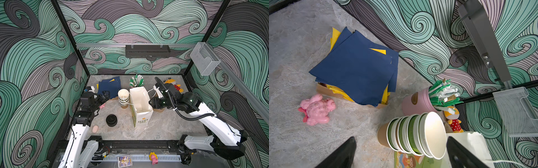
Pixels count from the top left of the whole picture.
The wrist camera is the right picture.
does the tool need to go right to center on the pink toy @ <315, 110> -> no
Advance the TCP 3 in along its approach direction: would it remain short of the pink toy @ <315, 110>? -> yes
